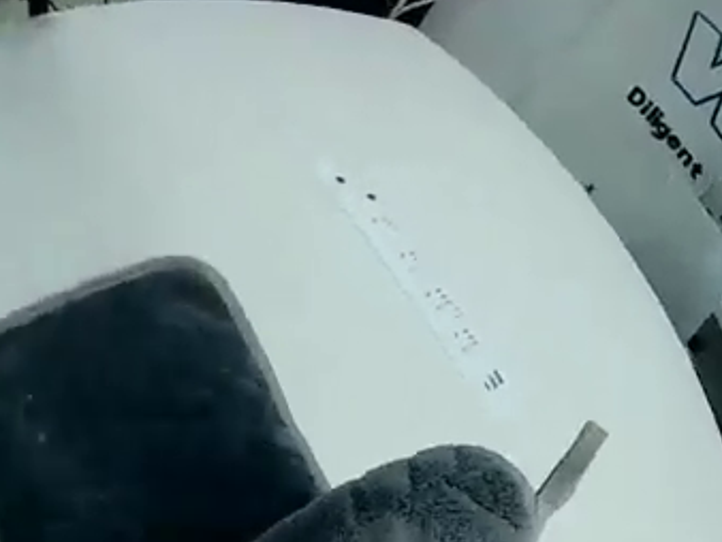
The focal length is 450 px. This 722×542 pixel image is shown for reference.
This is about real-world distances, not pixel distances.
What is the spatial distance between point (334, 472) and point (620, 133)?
2.581 m

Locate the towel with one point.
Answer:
(131, 459)

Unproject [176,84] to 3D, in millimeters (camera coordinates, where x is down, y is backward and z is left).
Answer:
(-215, -434, 185)

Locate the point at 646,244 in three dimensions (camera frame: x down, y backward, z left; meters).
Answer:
(-0.256, -2.179, -1.604)

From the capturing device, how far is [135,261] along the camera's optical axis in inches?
11.21

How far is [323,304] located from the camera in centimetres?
33.5

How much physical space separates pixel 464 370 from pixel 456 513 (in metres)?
0.273

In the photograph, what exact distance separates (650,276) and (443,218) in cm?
230.2

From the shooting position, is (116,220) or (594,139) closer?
(116,220)

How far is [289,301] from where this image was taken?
32.2 cm

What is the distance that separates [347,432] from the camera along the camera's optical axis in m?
0.281

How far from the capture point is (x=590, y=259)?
2.127ft

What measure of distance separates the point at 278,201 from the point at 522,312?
0.270 meters

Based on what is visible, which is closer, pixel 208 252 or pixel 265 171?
pixel 208 252

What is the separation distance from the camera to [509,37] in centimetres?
224.8

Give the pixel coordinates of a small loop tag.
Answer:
[575, 459]

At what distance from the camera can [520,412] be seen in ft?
1.220

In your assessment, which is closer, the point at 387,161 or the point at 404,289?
the point at 404,289

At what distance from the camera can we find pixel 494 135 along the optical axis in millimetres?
732
